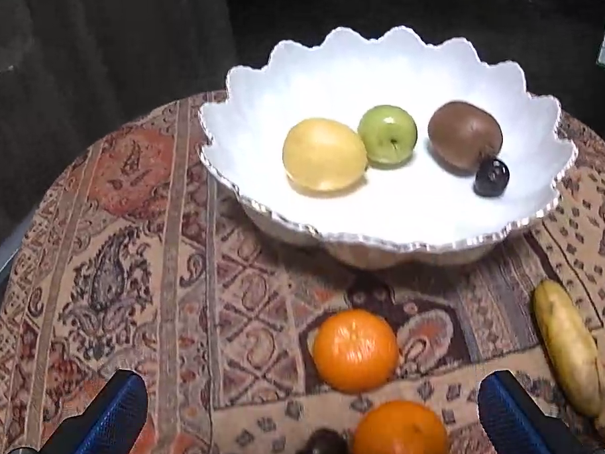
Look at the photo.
The horizontal direction the lemon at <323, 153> must move in the image to reach the brown kiwi is right.
In image terms, the vertical direction the white scalloped plate at <418, 210> must move to reach the brown kiwi is up.
In the image, the white scalloped plate at <418, 210> is, relative to the lemon, on the right.
To get to the spot where the lemon at <323, 153> is, the apple at <385, 129> should go, by the camera's axes, 49 millimeters to the left, 25 millimeters down and 20 millimeters back.
